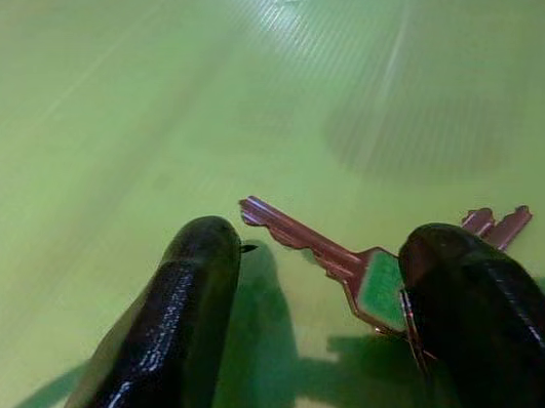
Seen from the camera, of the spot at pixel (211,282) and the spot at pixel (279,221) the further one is the spot at pixel (279,221).
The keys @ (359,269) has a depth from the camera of 104 mm.
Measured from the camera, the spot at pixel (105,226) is 128 mm away.
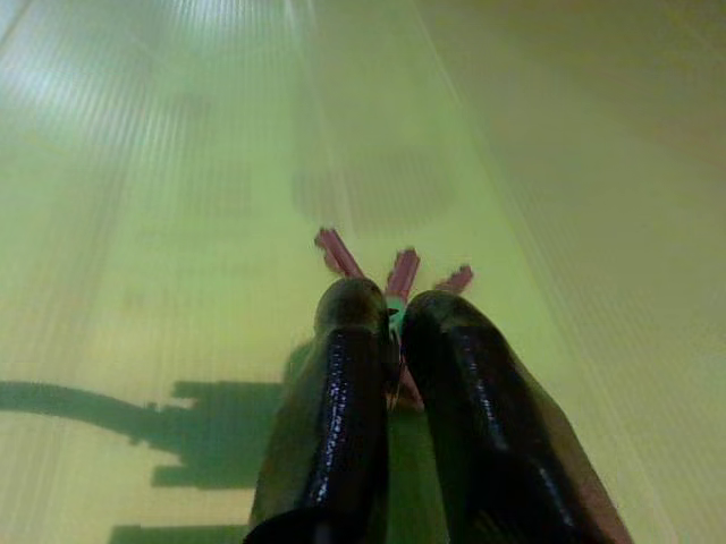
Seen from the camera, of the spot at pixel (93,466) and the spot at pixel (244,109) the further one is the spot at pixel (244,109).
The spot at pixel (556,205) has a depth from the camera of 159 mm.
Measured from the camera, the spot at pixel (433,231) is 144 mm away.
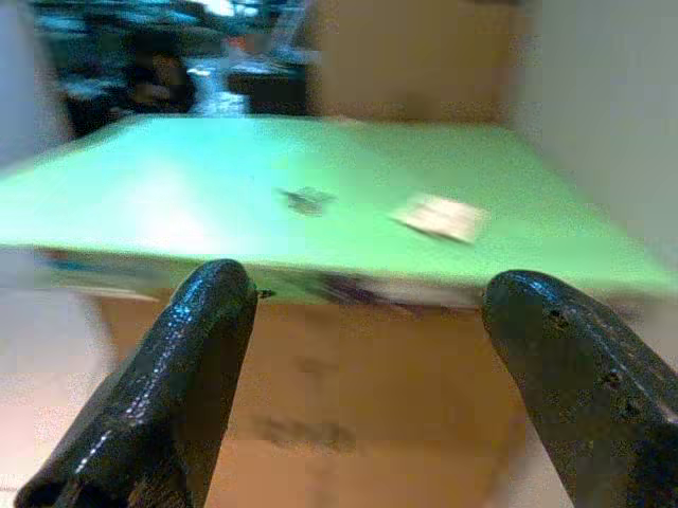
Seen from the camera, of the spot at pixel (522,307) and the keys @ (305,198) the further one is the keys @ (305,198).
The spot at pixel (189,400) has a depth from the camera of 62 mm.
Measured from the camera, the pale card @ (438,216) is 388 mm away.
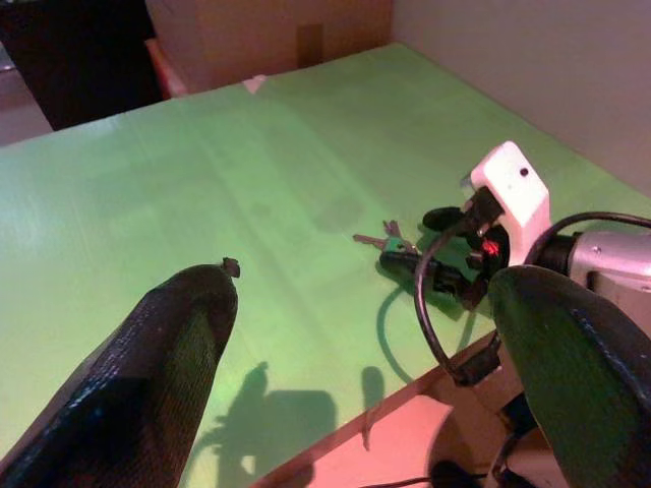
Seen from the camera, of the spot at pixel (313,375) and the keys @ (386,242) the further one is the keys @ (386,242).
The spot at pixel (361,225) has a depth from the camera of 411 mm.
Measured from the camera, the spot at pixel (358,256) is 383 mm away.
